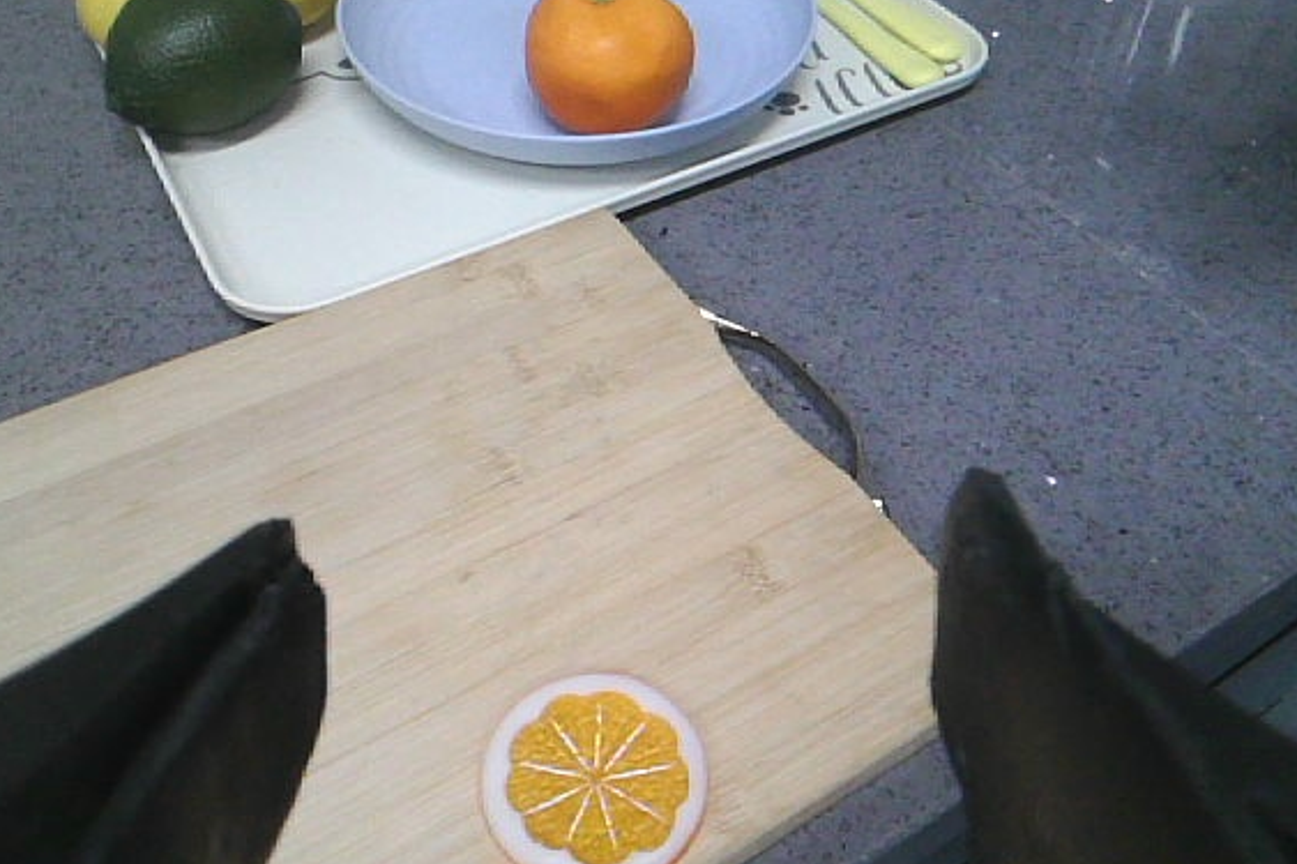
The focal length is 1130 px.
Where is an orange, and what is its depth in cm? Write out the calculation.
Pixel: (609, 42)
Edges: (526, 50), (694, 50)
Size in pixels = 694 - 526 = 168 px
Actual size ≈ 7.2 cm
Depth = focal length * actual size / size in pixels = 1130 * 7.2 / 168 = 48.4 cm
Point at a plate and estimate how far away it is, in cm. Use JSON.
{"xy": [434, 8], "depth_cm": 58.5}
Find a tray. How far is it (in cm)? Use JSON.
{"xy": [332, 201], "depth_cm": 48.1}
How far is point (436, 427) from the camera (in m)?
0.381
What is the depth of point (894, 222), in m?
0.476
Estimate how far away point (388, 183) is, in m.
0.491
